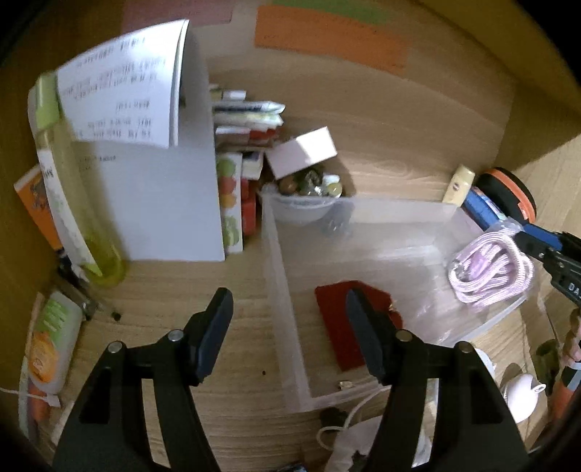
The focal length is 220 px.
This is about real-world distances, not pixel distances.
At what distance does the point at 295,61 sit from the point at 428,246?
12.08 inches

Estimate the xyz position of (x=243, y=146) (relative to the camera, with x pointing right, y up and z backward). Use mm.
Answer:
(-40, 76, -178)

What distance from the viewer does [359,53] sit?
8.06 inches

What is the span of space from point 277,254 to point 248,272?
0.305ft

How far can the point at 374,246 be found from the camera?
0.263m

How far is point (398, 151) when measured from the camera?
0.309 m

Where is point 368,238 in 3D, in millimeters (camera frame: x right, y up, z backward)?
(92, -4, -252)

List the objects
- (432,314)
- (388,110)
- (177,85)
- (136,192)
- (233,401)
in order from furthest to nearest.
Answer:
1. (388,110)
2. (432,314)
3. (136,192)
4. (233,401)
5. (177,85)

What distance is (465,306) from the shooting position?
204 millimetres

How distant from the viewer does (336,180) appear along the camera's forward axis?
25.9 cm

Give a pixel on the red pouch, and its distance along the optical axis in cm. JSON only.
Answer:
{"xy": [340, 334], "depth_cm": 16.2}

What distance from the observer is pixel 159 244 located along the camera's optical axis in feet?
0.667

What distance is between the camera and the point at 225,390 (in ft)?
0.436

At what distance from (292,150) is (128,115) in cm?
16.3

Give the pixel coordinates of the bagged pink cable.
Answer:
(490,269)

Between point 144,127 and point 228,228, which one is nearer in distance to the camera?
point 144,127

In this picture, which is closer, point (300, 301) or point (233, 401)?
point (233, 401)

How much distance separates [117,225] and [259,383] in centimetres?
19.9

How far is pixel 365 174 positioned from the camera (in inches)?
13.03

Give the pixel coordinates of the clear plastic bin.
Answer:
(363, 232)
